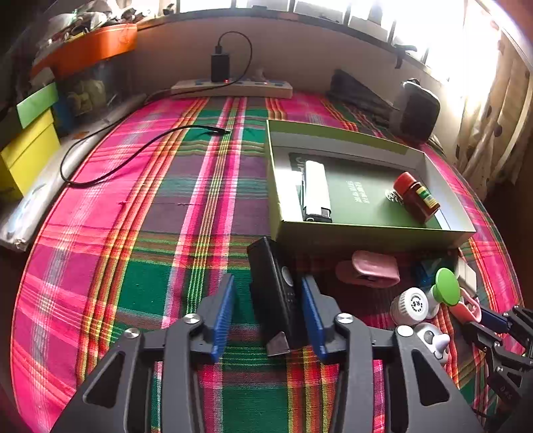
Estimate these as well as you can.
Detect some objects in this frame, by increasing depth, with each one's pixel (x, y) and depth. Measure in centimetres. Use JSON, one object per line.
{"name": "white bottle cap", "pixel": [410, 307], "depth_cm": 10.7}
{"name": "pink plastic clip", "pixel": [368, 269], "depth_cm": 11.7}
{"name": "white lighter", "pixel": [316, 205], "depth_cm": 16.1}
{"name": "brown bottle with red cap", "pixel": [417, 200], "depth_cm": 16.9}
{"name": "green cardboard box", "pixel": [361, 170], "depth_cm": 22.4}
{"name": "black power adapter", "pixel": [220, 68], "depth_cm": 32.3}
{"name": "white power strip", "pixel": [270, 88], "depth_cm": 35.1}

